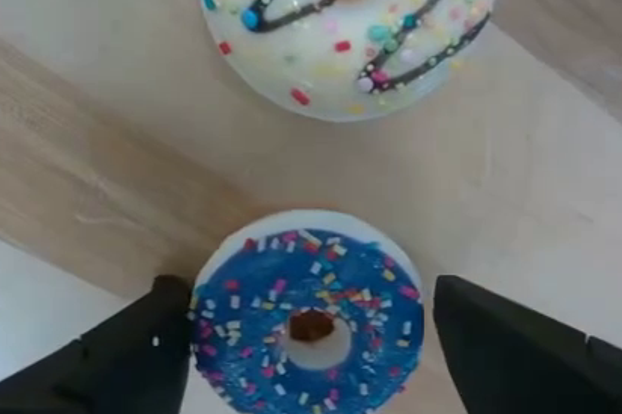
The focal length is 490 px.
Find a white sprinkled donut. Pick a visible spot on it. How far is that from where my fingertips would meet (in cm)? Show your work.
Where the fingertips would meet: pixel (315, 295), depth ≈ 10.9 cm
White sprinkled donut: pixel (346, 15), depth ≈ 8.1 cm
Forward = object depth − fingertip depth = 8.1 − 10.9 = -2.8 cm
Right of the fingertips ≈ 0.2 cm
Down from the fingertips ≈ -5.1 cm
Straight-line distance = √(forward² + right² + down²) = √((-2.8)² + 0.2² + (-5.1)²) = 5.8 cm
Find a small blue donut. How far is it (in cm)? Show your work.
Pixel: (302, 269)
Opposite edges: (193, 341), (423, 319)
Size in pixels = √((423 − 193)² + (341 − 319)²) = 231 px
Real size ≈ 4.3 cm
Depth = focal length × real size / size in pixels = 490 × 4.3 / 231 = 9.1 cm
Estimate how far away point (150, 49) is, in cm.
8.5
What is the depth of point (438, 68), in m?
0.09
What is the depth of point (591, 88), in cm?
9.5
